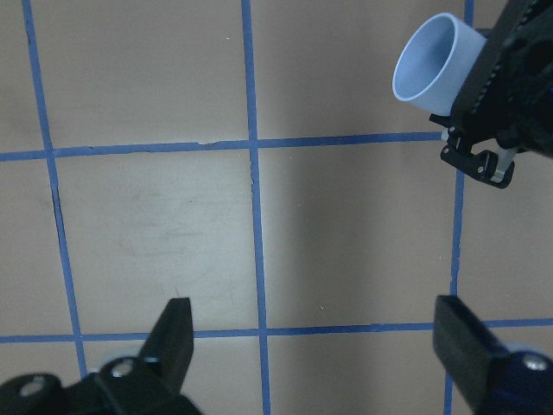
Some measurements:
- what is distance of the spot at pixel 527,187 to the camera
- 472 mm
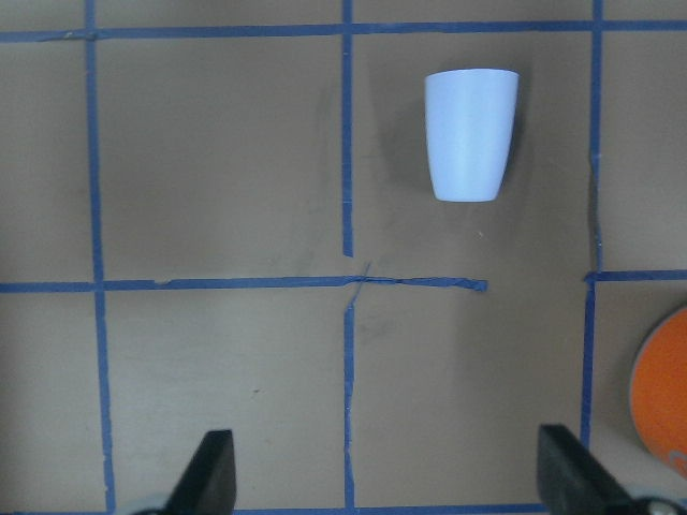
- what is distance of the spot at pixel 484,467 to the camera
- 504 mm
